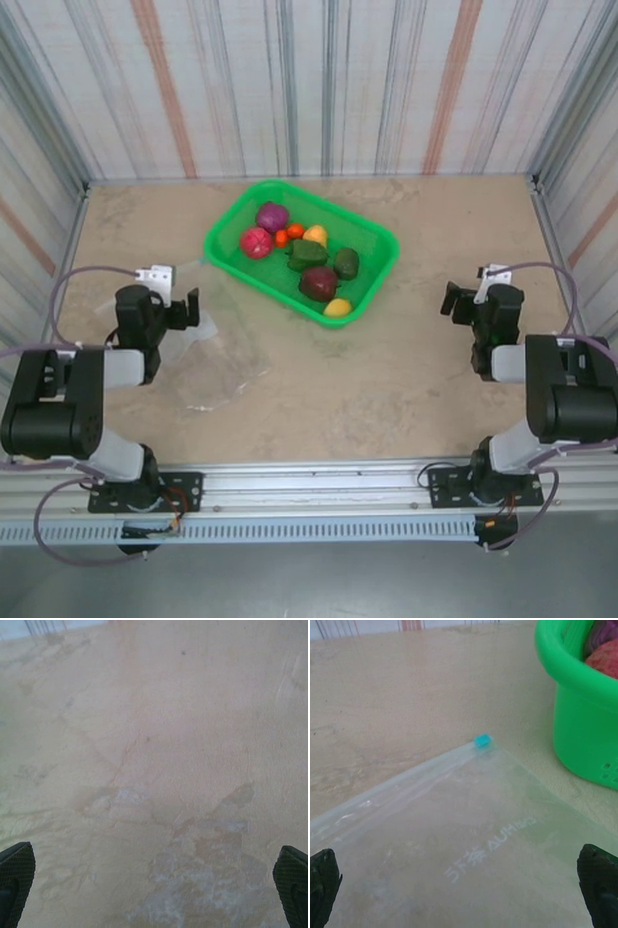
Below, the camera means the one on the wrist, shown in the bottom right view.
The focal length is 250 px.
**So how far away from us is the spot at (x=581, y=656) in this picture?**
0.258 metres

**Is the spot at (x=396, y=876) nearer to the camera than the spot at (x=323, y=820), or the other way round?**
the spot at (x=396, y=876)

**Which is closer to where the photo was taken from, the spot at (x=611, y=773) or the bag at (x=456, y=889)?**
the bag at (x=456, y=889)

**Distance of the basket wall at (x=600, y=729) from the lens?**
0.145 metres

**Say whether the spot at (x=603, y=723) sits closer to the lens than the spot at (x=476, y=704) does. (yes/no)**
yes

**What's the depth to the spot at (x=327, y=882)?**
0.084 metres

